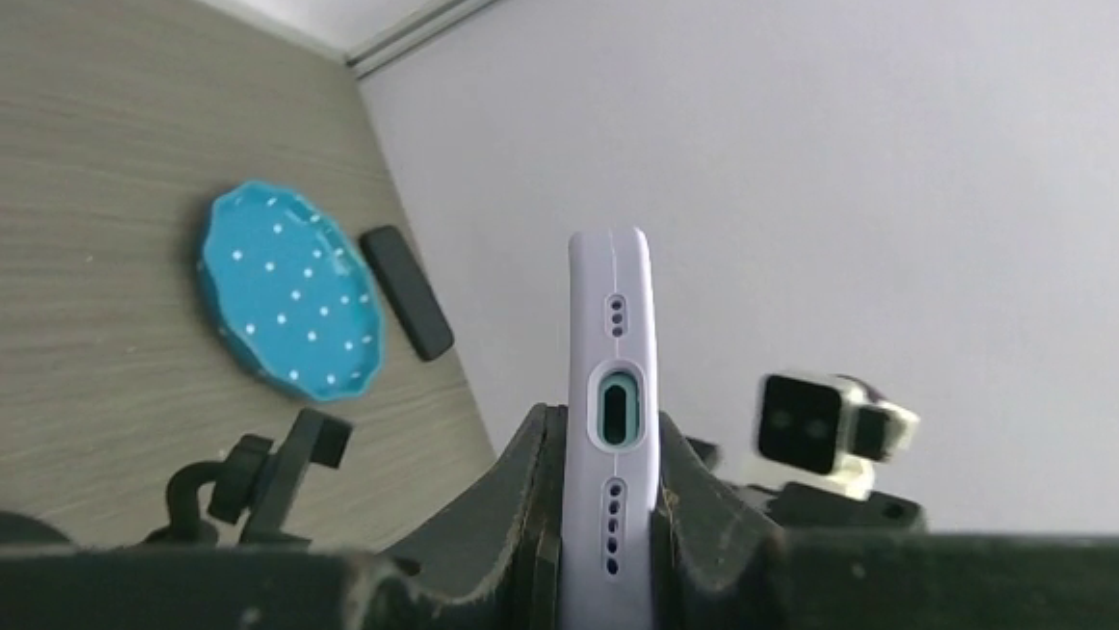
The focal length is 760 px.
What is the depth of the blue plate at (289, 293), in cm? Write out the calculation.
True size ≈ 19.2 cm
Edge pixels: (237, 188), (342, 398)
Size in the image = √((342 − 237)² + (398 − 188)²) = 235 px
Depth = focal length × true size ÷ size in the image = 760 × 19.2 ÷ 235 = 62.1 cm
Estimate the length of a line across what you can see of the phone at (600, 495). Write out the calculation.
True size ≈ 1.2 cm
Edge pixels: (563, 495), (657, 496)
Size in the image = √((657 − 563)² + (496 − 495)²) = 94 px
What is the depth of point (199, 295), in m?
0.56
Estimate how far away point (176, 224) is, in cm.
56.2
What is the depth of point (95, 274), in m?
0.48
